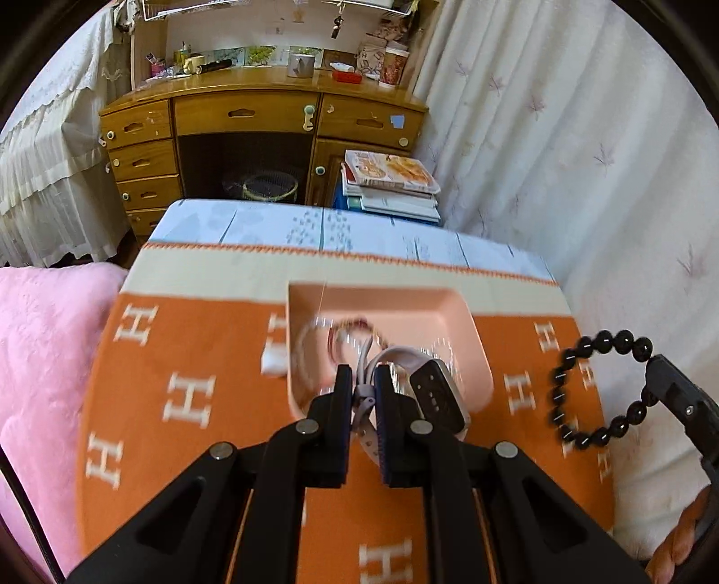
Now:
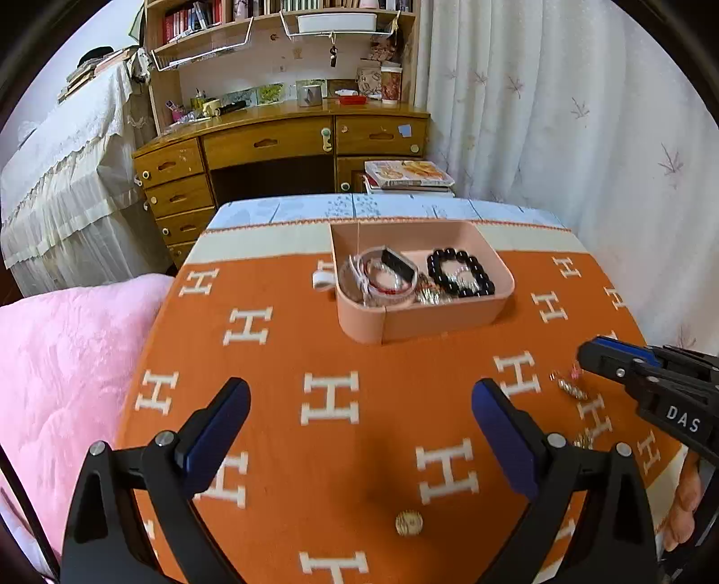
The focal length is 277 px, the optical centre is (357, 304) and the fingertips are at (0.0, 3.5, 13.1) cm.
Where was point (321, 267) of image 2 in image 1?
[272, 328]
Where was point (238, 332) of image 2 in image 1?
[178, 406]
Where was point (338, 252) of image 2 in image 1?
[295, 312]
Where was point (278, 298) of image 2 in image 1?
[223, 366]
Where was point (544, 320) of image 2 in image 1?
[511, 411]
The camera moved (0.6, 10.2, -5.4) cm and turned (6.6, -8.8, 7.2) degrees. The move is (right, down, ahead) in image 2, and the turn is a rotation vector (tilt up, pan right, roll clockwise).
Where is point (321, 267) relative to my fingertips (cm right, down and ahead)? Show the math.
In image 1: (272, 328)
Lens distortion: small
With the camera's turn undone = (272, 328) rotated by (-6.6, 8.8, -7.2) degrees = (321, 367)
Disparity in y = 367 - 267 = 100 px
Pixels from centre = 367 - 304 = 63 px
Depth = (focal length * move down - pixels from centre * move ahead) / disparity = (277 * 10.2 - 63 * (-5.4)) / 100 = (2825.4 - (-340.2)) / 100 = 3165.6 / 100 = 31.7 cm
Right of the camera = (x - centre x) * depth / focal length = (321 - 357) * 31.7 / 277 = -4.1 cm
Down from the camera = (y - centre y) * depth / focal length = (267 - 304) * 31.7 / 277 = -4.2 cm
From the fingertips = (right, down, depth) - fingertips = (-4.1, -4.2, 31.7) - (0.0, 3.5, 13.1) = (-4.1, -7.7, 18.6) cm
Would closing now pinch that exact spot? no
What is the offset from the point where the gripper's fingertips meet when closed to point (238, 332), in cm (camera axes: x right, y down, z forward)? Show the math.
In image 1: (178, 406)
Lens distortion: too large to triangulate
Depth by eye ≈ 25.7 cm
Right of the camera ≈ -11.9 cm
Down from the camera ≈ 2.8 cm
From the fingertips = (right, down, depth) - fingertips = (-11.9, 2.8, 25.7) - (0.0, 3.5, 13.1) = (-11.9, -0.7, 12.6) cm
Would closing now pinch that exact spot? no
